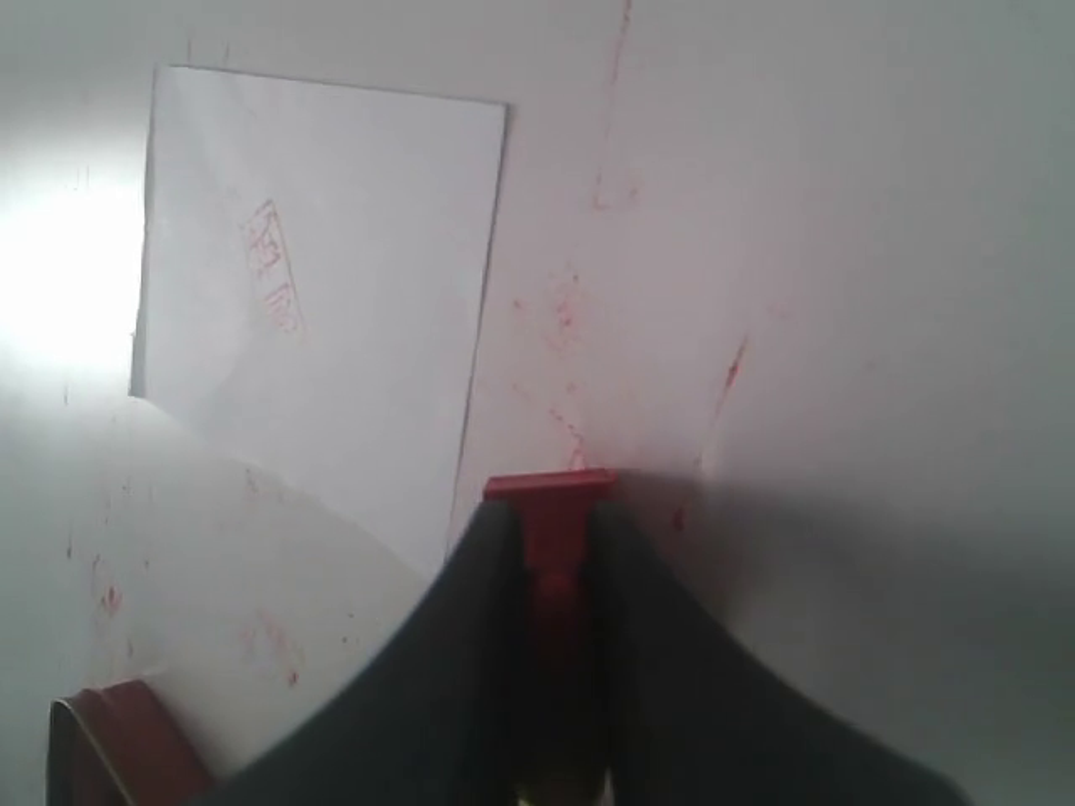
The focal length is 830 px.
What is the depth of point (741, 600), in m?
0.134
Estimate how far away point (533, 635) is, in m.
0.104
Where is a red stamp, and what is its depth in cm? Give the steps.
Pixel: (262, 234)
Opposite edges: (256, 212), (286, 331)
Size in the image = sqrt((286 - 256)^2 + (331 - 212)^2) = 123 px
Real size ≈ 3.4 cm
Distance from the camera = focal length * real size / size in the image = 830 * 3.4 / 123 = 22.9 cm
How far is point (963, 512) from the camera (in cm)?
11.2
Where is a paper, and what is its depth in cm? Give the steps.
Pixel: (319, 214)
Opposite edges: (285, 478), (332, 86)
Size in the image = sqrt((332 - 285)^2 + (478 - 86)^2) = 395 px
Real size ≈ 9.9 cm
Distance from the camera = focal length * real size / size in the image = 830 * 9.9 / 395 = 20.8 cm
